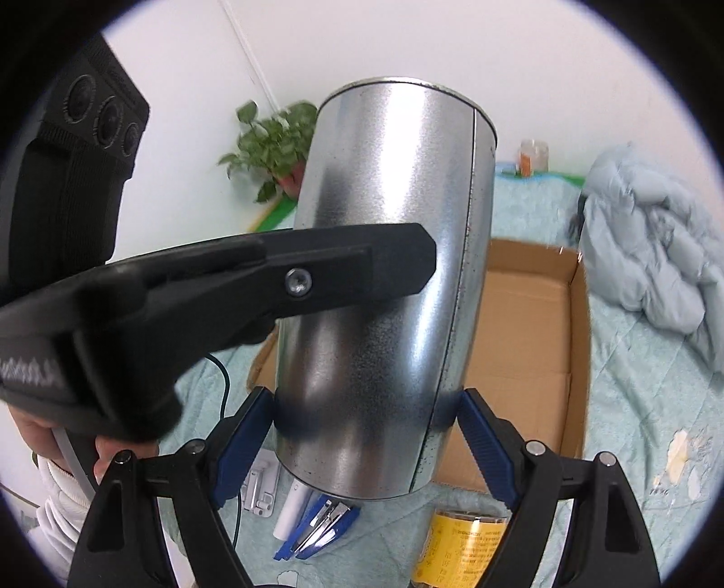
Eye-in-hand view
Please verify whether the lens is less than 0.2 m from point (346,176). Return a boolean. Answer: true
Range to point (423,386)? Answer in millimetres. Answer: approx. 87 mm
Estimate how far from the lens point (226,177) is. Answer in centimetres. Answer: approx. 73.4 cm
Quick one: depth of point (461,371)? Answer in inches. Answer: approx. 3.8 in
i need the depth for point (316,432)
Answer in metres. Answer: approx. 0.088 m
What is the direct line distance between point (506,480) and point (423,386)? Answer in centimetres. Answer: approx. 4.1 cm
